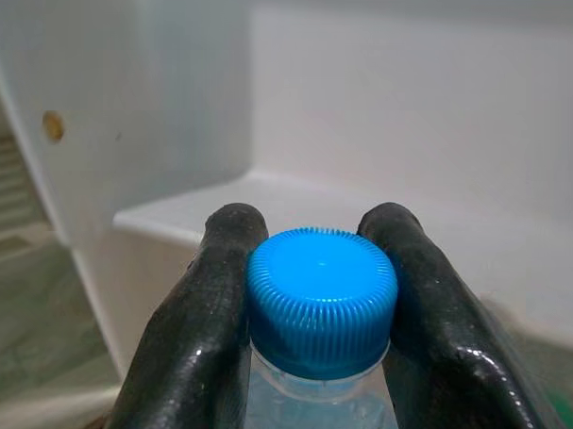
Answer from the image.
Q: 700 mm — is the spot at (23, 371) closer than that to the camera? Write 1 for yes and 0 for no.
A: 1
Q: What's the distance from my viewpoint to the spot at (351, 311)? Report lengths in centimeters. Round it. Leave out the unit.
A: 6
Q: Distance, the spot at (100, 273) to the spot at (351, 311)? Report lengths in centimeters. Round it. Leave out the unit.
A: 20
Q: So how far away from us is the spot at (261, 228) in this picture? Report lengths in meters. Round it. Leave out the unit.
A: 0.09
